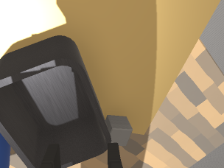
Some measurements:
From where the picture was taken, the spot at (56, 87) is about 10.2in away.
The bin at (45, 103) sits 10.5in from the camera.
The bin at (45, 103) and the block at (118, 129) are 4.0in apart.
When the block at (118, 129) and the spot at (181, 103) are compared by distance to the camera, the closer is the block at (118, 129).
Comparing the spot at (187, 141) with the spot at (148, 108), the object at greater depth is the spot at (187, 141).
